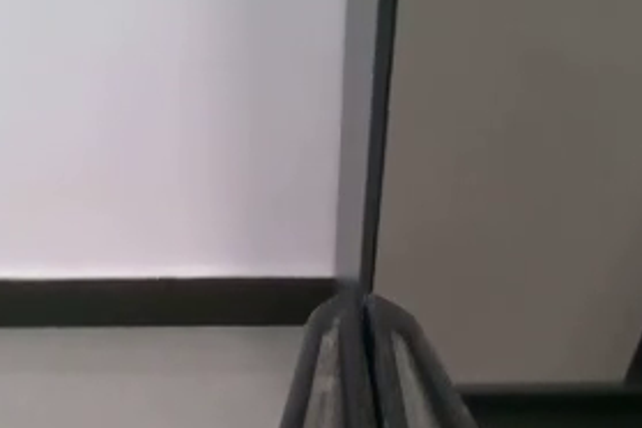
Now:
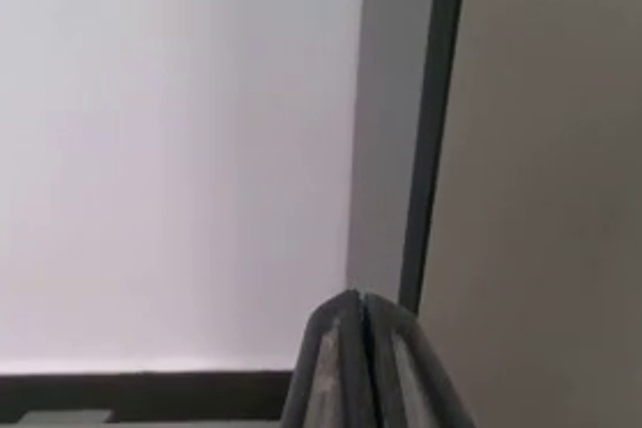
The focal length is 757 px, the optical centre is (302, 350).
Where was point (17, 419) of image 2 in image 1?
[58, 322]
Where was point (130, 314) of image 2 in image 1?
[154, 225]
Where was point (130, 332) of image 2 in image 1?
[153, 242]
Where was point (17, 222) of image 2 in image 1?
[61, 139]
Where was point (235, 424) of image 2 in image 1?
[243, 326]
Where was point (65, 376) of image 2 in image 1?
[98, 280]
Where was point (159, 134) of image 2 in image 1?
[183, 62]
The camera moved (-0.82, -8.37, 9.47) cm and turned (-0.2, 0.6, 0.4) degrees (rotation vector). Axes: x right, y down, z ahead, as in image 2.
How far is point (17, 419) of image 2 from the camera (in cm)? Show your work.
Same point in image 1: (58, 322)
Lens distortion: small
Without the rotation = (58, 322) rotated by (0.2, -0.6, -0.4) degrees = (49, 321)
Parallax in y = 321 - 419 = -98 px
Pixels from centre = 321 - 350 = -29 px
Depth = (focal length * move down - pixels from centre * move ahead) / parallax = (757 * (-8.37) - (-29) * 9.47) / (-98) = (-6336.09 - (-274.63)) / (-98) = -6061.46 / (-98) = 61.9 cm
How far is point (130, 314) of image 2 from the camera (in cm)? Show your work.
Same point in image 1: (154, 225)
Lens distortion: small
Without the rotation = (154, 225) rotated by (0.2, -0.6, -0.4) degrees = (145, 223)
Parallax in y = 223 - 314 = -91 px
Pixels from centre = 223 - 350 = -127 px
Depth = (focal length * move down - pixels from centre * move ahead) / parallax = (757 * (-8.37) - (-127) * 9.47) / (-91) = (-6336.09 - (-1202.69)) / (-91) = -5133.4 / (-91) = 56.4 cm
